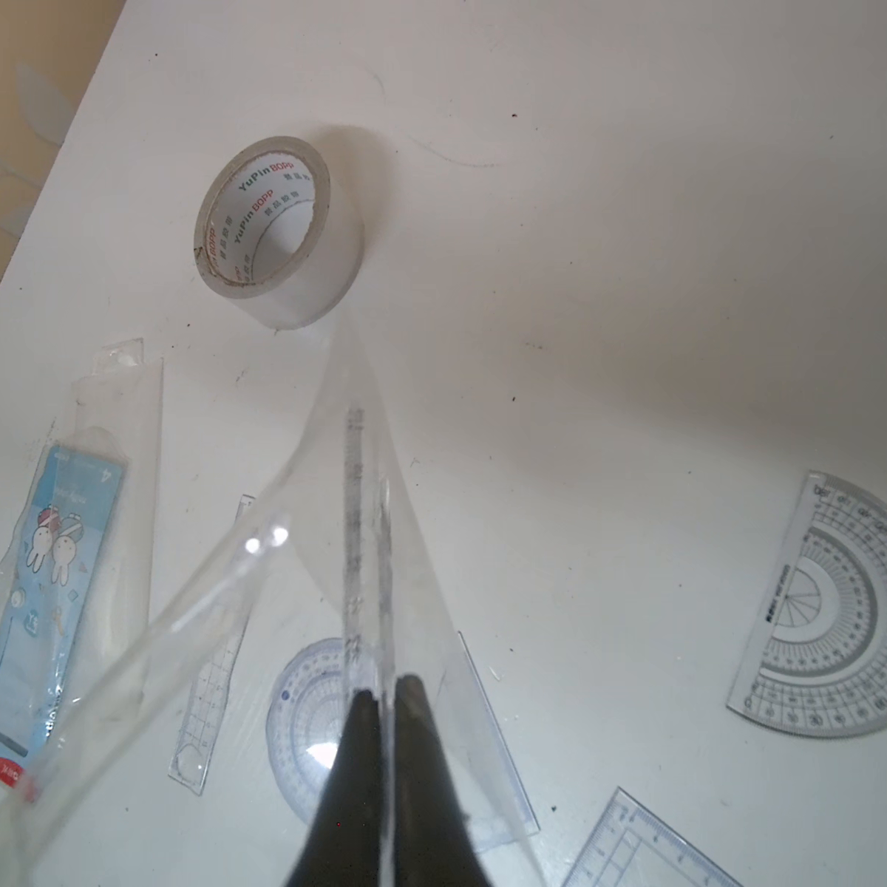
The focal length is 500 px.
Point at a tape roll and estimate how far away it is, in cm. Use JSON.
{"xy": [279, 223], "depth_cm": 34.7}
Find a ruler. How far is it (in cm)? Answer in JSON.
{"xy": [633, 851], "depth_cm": 20.6}
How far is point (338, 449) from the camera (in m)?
0.293
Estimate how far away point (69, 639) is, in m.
0.345
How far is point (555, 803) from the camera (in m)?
0.220
